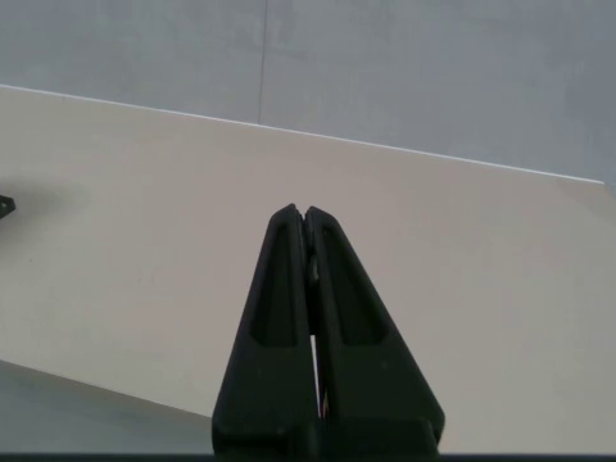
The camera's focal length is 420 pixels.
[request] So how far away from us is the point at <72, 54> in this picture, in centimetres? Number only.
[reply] 72.7
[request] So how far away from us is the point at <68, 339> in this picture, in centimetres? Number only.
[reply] 35.4
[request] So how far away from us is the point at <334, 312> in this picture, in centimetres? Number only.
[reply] 8.3
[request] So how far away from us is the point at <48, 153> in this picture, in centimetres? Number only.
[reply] 57.1
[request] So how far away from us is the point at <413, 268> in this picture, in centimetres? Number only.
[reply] 47.8
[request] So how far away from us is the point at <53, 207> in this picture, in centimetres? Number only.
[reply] 48.3
